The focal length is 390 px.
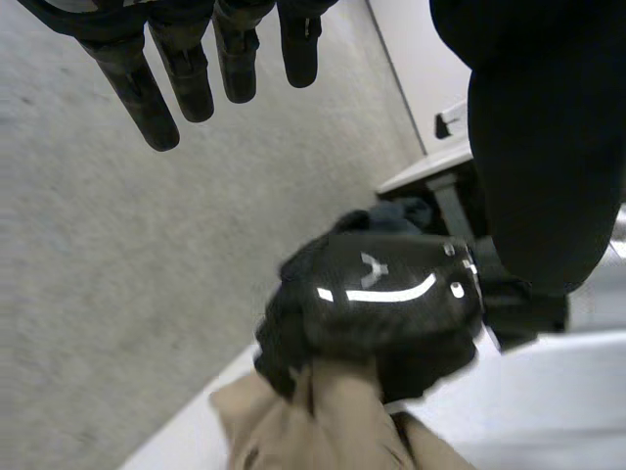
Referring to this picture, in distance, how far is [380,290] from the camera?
0.19 metres

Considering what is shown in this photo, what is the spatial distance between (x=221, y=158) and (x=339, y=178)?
60.9 centimetres

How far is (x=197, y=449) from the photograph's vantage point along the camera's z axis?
1.788ft

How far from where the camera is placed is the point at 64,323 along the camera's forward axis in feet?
1.92

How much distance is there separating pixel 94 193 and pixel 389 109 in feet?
6.32

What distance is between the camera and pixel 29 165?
1.996 feet

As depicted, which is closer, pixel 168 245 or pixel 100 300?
pixel 100 300

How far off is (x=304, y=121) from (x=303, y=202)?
1.108 feet

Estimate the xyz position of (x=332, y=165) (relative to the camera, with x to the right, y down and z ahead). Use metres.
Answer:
(0.068, -0.275, 1.461)

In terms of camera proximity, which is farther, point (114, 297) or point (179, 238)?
point (179, 238)

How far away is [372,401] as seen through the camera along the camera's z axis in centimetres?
18.1

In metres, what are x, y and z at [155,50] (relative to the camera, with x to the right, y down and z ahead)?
(-0.371, -0.439, 0.890)

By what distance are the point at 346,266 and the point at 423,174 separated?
1524 millimetres

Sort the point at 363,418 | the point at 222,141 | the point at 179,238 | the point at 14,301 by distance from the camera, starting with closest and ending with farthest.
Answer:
1. the point at 363,418
2. the point at 14,301
3. the point at 179,238
4. the point at 222,141

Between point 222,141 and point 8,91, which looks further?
point 222,141

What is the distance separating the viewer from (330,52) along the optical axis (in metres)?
1.75

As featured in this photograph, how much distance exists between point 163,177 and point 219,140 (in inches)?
9.00

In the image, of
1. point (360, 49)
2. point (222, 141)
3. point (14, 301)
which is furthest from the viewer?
point (360, 49)

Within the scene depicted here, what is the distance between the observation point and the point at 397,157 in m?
2.13

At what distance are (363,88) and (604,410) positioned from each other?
6.185 feet

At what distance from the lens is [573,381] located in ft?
1.23

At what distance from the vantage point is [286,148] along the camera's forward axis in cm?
123.9

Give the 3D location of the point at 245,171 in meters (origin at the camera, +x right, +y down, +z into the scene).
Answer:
(-0.186, -0.180, 1.038)
